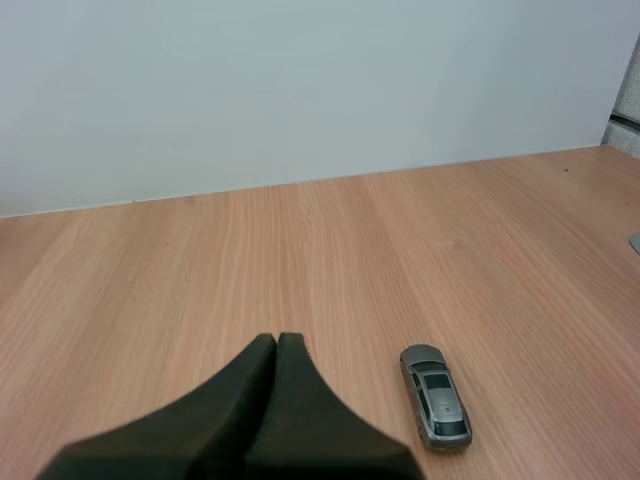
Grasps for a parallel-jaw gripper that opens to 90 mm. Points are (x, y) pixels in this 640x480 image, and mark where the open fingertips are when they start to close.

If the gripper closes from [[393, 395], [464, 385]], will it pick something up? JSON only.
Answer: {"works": true}

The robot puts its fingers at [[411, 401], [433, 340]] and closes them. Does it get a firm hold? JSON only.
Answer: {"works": false, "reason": "finger_hits_object"}

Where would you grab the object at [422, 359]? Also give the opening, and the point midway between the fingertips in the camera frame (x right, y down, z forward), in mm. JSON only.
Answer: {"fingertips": [[391, 400], [468, 393]], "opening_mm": 47, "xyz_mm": [65, 93, 234]}

